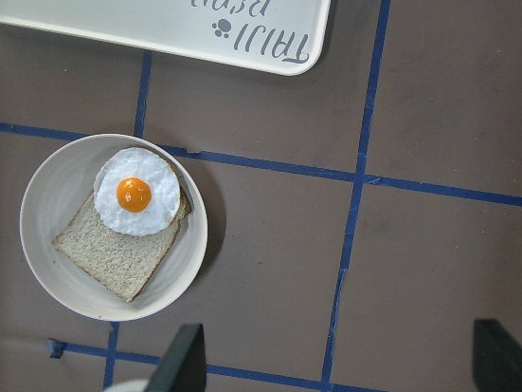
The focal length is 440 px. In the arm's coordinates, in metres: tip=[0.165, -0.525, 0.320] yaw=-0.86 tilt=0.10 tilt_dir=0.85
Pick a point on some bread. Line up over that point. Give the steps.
Bread: pixel (121, 261)
Spot straight below the gripper: (319, 220)
Gap right in the picture: about -0.215 m
Gap up in the picture: about -0.037 m
Picture right, in the arm's axes = (cos(yaw), sin(yaw)) = (cos(-0.86), sin(-0.86)) = (0.652, -0.758)
Picture up, in the arm's axes = (-sin(yaw), cos(yaw)) = (0.758, 0.652)
Move = gap right * picture right + gap up * picture up = -0.215 * (0.652, -0.758) + (-0.037) * (0.758, 0.652) = (-0.168, 0.139) m
Goal = tip + move = (0.165, -0.525) + (-0.168, 0.139) = (-0.003, -0.386) m
Distance to move = sqrt((-0.168)^2 + 0.139^2) = 0.218 m
Lined up already (within 0.02 m)? 0.218 >= 0.02, so no
